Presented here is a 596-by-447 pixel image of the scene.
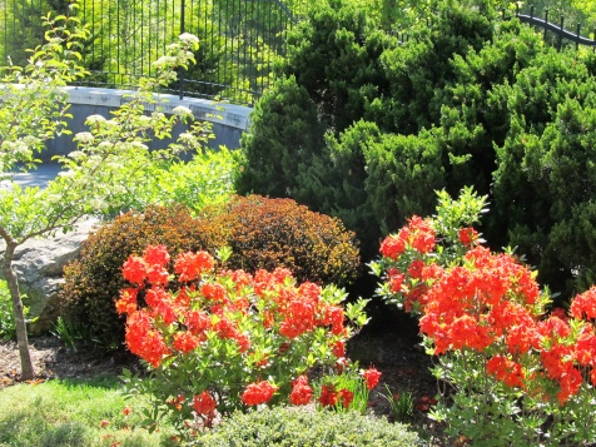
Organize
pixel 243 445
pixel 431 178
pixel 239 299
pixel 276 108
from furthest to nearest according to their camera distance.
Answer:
pixel 276 108 → pixel 431 178 → pixel 239 299 → pixel 243 445

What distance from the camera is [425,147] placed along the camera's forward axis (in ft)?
18.4

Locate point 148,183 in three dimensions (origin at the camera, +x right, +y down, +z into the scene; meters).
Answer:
(-1.12, -0.30, 6.63)

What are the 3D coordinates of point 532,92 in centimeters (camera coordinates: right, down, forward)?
(143, -80, 548)

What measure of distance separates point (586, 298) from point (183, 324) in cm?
193

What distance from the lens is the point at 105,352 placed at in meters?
5.91

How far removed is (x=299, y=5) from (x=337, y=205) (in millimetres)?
12438

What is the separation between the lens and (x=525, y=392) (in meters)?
3.56

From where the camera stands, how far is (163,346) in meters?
3.82

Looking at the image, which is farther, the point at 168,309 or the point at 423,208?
the point at 423,208

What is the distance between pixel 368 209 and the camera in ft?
19.9

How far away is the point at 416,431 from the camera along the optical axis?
452cm

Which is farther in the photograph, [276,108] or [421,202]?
[276,108]

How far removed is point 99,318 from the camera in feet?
18.8

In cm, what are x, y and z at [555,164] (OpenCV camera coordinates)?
(136, -31, 478)

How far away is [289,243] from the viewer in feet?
18.9

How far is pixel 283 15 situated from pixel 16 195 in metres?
4.95

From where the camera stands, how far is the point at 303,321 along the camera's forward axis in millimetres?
4007

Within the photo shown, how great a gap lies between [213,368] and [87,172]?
195 centimetres

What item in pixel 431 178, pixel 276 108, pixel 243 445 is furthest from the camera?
pixel 276 108

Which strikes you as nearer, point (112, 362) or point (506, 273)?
point (506, 273)

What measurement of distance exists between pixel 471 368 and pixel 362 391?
3.20 ft

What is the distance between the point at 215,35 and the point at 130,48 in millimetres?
1544
